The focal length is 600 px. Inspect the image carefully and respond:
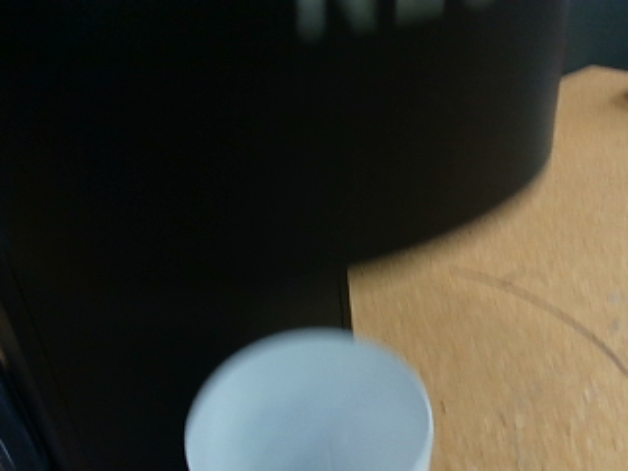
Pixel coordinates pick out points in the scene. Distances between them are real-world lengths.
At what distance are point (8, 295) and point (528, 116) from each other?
143 millimetres

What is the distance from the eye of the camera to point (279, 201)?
79mm

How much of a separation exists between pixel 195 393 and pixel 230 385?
0.020 meters

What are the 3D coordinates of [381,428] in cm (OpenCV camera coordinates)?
(1.9, 6.5, 20.3)

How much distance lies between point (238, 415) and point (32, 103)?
150 mm

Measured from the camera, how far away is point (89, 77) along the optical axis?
0.074 metres

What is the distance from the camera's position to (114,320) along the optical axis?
0.184 metres

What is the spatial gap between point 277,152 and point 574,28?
32.89 inches

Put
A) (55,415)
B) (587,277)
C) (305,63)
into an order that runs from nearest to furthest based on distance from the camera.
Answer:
(305,63) < (55,415) < (587,277)

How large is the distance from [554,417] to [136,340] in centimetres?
22.7

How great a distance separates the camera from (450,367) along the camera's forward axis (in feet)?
1.155

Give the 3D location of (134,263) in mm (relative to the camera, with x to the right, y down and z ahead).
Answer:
(-27, 4, 86)

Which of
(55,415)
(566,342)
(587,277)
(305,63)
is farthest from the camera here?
(587,277)

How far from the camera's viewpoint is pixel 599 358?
0.350 metres

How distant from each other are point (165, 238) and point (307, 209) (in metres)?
0.020

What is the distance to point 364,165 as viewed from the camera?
0.080 metres

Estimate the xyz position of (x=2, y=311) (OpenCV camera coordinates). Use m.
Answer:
(-0.090, 0.021, 0.171)

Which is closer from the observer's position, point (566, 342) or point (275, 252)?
point (275, 252)

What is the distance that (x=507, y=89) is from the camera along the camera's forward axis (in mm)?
87

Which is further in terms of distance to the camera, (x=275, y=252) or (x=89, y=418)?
(x=89, y=418)

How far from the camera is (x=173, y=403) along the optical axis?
209 millimetres

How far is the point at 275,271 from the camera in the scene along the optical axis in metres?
0.084
